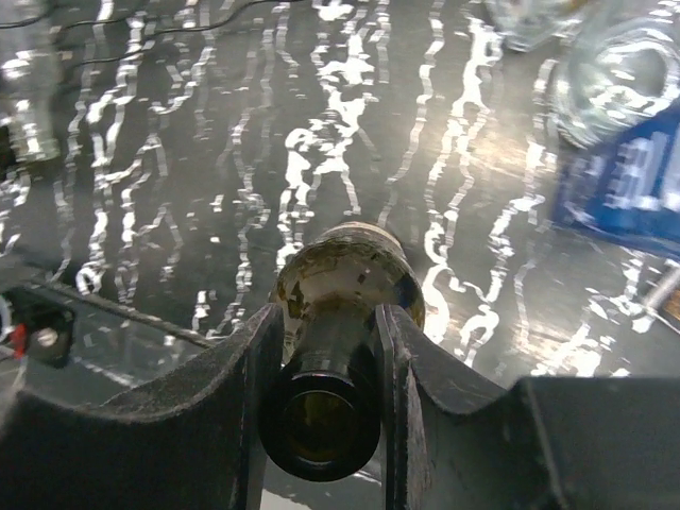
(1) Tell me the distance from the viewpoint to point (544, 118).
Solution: About 13.8 inches.
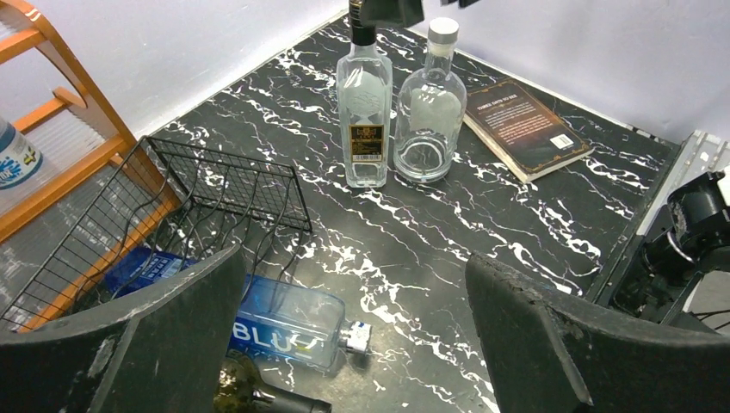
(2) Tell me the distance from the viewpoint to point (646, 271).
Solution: About 19.0 inches.
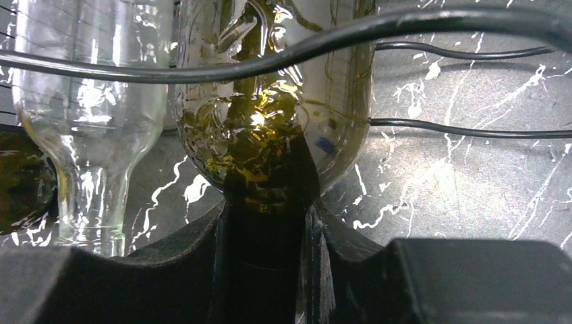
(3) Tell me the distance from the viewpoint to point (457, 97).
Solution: About 5.8 inches.
